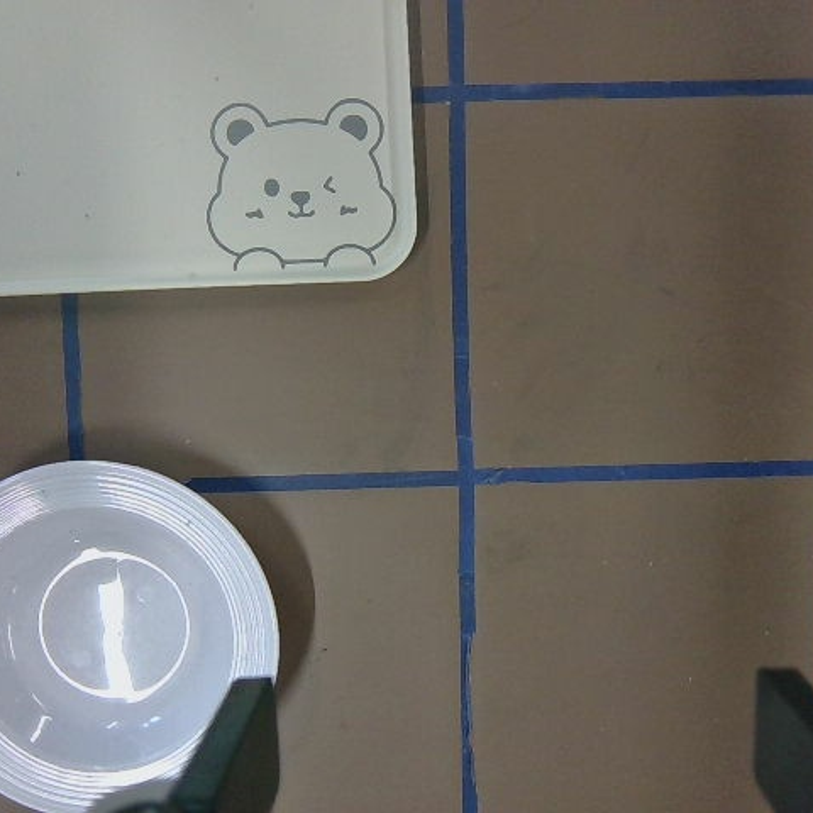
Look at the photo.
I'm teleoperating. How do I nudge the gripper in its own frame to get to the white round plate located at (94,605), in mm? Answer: Left: 242 mm, down: 107 mm, forward: 332 mm.
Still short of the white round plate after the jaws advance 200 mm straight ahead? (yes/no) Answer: Yes.
